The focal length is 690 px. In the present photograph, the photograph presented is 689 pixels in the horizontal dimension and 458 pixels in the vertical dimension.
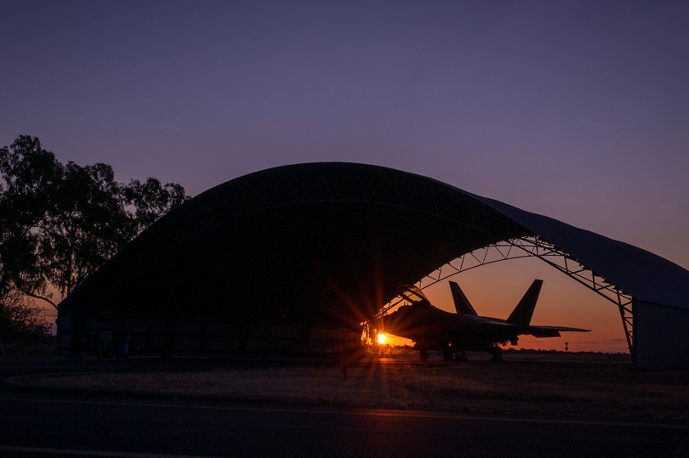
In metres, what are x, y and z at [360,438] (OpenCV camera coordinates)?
(0.20, 2.61, 8.59)

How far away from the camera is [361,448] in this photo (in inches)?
307

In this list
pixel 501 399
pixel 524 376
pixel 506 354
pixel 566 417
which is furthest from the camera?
pixel 506 354

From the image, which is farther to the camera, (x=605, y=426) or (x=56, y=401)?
(x=56, y=401)

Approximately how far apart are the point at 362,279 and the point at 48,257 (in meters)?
21.8

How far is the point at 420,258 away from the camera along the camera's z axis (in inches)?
1808

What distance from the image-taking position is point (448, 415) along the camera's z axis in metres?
11.5

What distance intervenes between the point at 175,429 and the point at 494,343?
3744 centimetres

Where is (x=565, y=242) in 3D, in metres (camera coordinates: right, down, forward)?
(10.02, 0.62, 31.80)

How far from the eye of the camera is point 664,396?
53.0 ft

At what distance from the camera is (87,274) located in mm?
50292

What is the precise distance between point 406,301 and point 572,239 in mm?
13273

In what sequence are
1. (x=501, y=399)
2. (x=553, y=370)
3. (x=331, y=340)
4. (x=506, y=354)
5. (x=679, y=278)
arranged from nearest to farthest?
(x=501, y=399), (x=553, y=370), (x=679, y=278), (x=331, y=340), (x=506, y=354)

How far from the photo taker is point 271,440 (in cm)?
828

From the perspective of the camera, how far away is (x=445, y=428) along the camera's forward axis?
9.65 m

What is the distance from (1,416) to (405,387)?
10160 mm

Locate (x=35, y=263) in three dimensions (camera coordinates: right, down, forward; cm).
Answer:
(-2060, 232, 4574)

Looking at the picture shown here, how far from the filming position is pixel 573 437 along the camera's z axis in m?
9.09

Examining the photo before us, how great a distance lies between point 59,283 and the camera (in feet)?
158

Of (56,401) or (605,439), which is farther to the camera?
(56,401)

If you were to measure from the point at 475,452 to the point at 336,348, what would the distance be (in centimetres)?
4717

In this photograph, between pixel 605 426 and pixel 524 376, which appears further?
pixel 524 376

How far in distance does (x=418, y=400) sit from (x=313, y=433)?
551 cm
